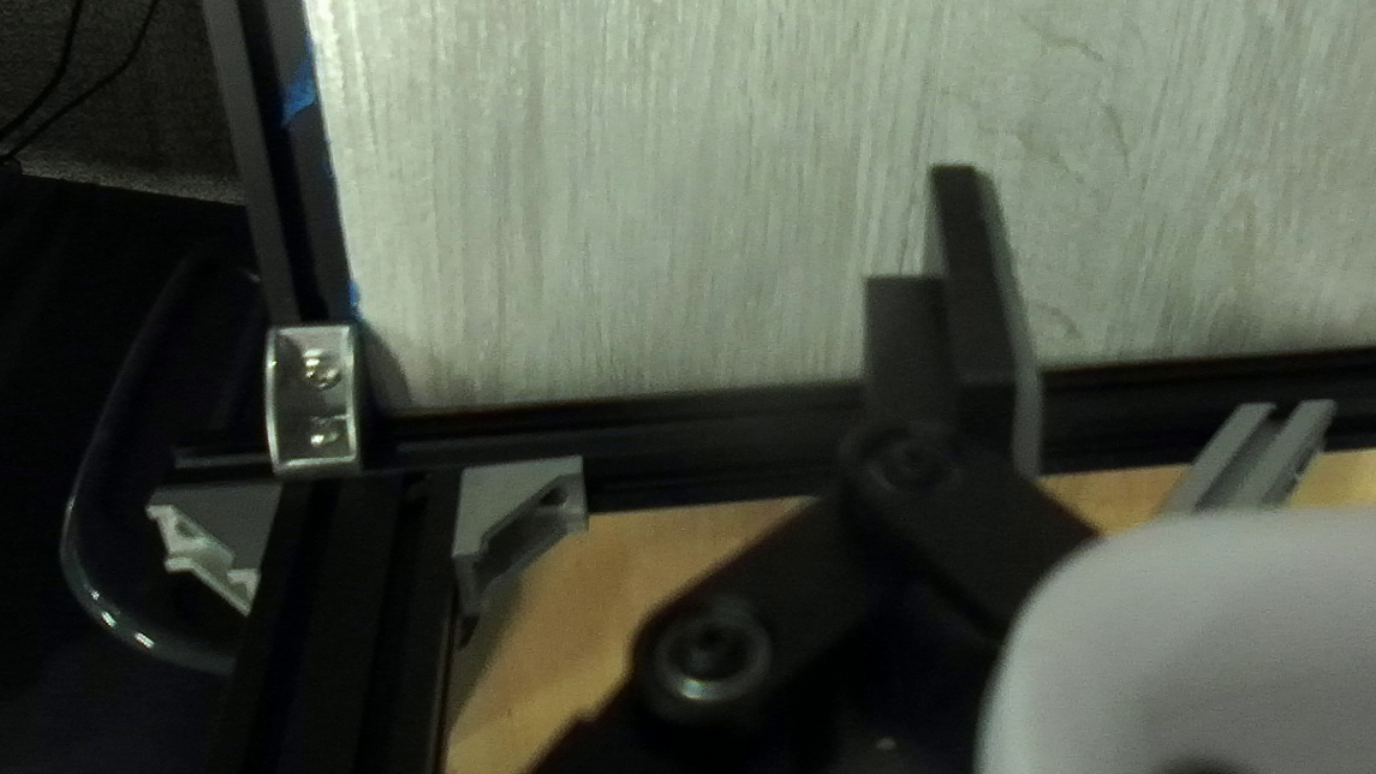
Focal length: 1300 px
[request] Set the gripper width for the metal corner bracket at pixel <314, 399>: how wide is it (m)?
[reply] 0.02
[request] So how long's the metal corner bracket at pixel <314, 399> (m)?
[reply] 0.03
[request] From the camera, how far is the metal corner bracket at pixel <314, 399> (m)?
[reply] 0.30
